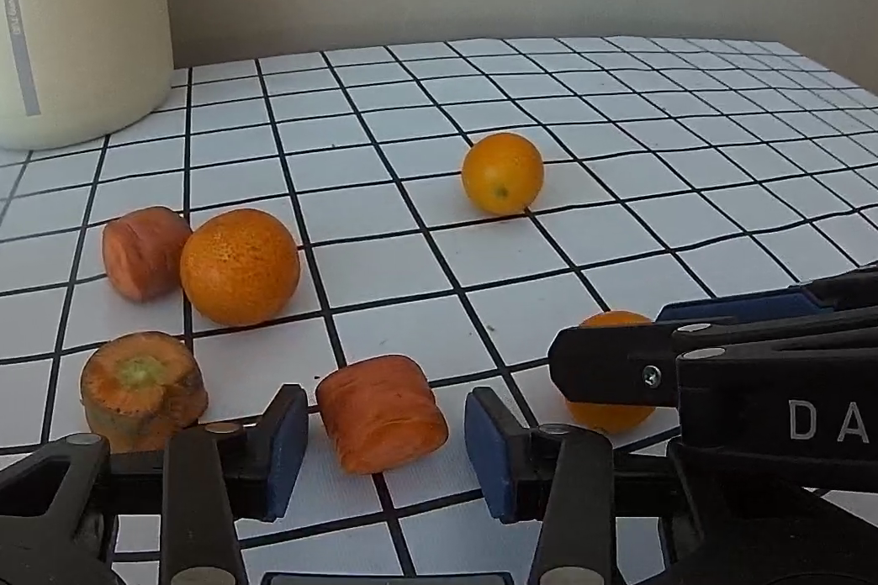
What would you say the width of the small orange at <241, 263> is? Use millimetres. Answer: 38
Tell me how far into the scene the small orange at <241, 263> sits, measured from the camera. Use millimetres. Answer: 187
